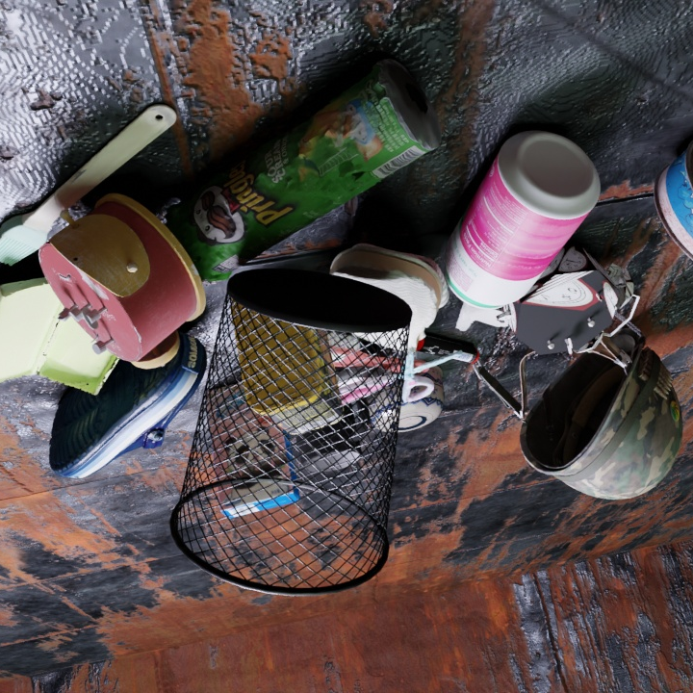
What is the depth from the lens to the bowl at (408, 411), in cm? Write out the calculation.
Edge pixels: (370, 418), (442, 383)
Real size across the line of sight ≈ 10.2 cm
Size in the image = √((442 - 370)² + (418 - 383)²) = 80 px
Focal length ≈ 880 px
Depth = focal length · real size / size in the image = 880 · 10.2 / 80 = 112.2 cm
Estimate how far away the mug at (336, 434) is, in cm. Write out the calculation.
Edge pixels: (293, 454), (371, 422)
Real size across the line of sight ≈ 10.6 cm
Size in the image = √((371 - 293)² + (454 - 422)²) = 84 px
Depth = focal length · real size / size in the image = 880 · 10.6 / 84 = 111.0 cm
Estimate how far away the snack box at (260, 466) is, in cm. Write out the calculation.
Edge pixels: (260, 427), (260, 511)
Real size across the line of sight ≈ 9.8 cm
Size in the image = 511 - 427 = 84 px
Depth = focal length · real size / size in the image = 880 · 9.8 / 84 = 102.7 cm
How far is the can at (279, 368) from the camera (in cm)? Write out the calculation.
Edge pixels: (234, 304), (338, 419)
Real size across the line of sight ≈ 15.3 cm
Size in the image = √((338 - 234)² + (419 - 304)²) = 155 px
Depth = focal length · real size / size in the image = 880 · 15.3 / 155 = 86.9 cm
